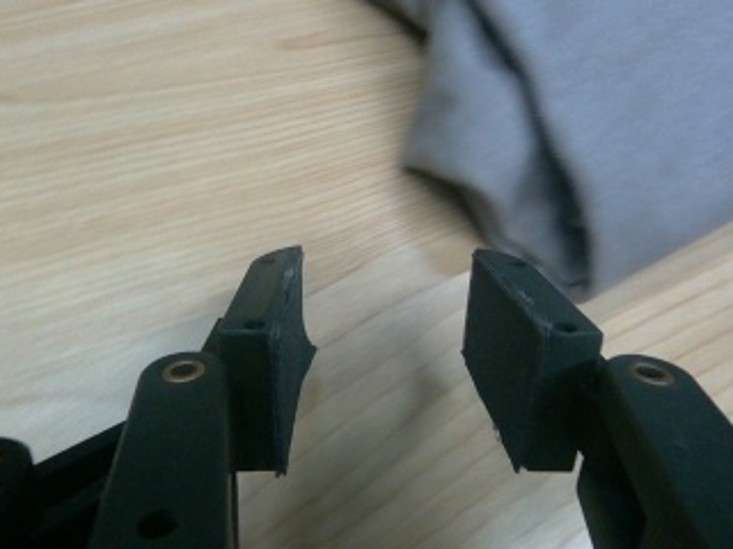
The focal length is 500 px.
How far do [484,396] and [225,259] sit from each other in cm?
7.3

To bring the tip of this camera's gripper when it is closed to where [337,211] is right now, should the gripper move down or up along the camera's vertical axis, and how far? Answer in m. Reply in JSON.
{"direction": "up", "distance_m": 0.025}

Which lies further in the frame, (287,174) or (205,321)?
(287,174)

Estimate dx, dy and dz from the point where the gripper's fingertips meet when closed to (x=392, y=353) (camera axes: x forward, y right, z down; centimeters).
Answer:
(0.7, 0.2, 1.2)

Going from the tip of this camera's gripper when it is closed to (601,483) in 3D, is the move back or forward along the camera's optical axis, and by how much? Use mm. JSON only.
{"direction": "back", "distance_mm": 46}

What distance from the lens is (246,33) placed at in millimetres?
176

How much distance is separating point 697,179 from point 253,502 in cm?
14.1

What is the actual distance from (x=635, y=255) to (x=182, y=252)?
0.122 meters

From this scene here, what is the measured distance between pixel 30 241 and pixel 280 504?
0.092m

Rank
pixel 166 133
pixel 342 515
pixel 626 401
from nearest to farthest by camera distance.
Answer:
pixel 626 401
pixel 342 515
pixel 166 133

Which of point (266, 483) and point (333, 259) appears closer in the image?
point (266, 483)

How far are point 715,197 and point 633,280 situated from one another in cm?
3.3

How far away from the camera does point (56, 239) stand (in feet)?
0.411

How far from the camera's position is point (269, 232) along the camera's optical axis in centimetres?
13.4

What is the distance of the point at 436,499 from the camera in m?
0.105

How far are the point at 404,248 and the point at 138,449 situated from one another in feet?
0.307

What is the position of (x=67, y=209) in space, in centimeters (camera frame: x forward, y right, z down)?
(13.0, -8.1, -1.8)

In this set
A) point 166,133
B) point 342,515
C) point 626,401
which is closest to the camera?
point 626,401

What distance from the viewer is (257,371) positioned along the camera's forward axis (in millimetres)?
73

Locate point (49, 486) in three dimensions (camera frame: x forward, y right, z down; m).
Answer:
(0.060, -0.040, 0.027)

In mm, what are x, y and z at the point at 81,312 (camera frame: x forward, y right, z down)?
(116, -69, 9)

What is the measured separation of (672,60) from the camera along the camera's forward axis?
0.462ft

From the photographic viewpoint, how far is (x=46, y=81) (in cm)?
15.3

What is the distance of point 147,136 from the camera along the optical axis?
5.77 inches

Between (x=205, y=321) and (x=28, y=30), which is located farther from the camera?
(x=28, y=30)

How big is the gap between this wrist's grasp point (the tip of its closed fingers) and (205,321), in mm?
43

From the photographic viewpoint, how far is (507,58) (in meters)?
0.136
